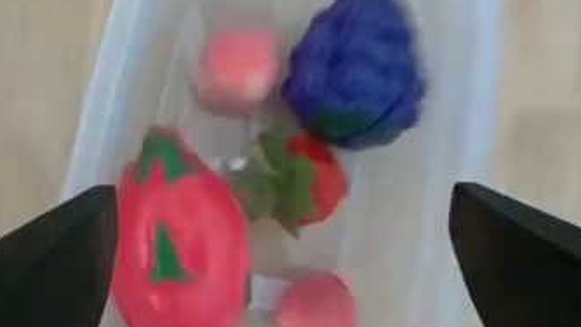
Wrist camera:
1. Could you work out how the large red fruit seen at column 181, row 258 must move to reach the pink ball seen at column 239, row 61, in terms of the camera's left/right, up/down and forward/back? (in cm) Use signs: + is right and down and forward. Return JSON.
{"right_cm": 1.7, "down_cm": -5.9, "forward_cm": 3.3}
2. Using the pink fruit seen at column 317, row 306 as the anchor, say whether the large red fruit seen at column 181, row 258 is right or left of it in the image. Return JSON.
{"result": "left"}
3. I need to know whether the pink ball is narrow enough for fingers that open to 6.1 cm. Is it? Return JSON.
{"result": true}
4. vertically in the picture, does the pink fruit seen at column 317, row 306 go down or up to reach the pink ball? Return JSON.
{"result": "up"}
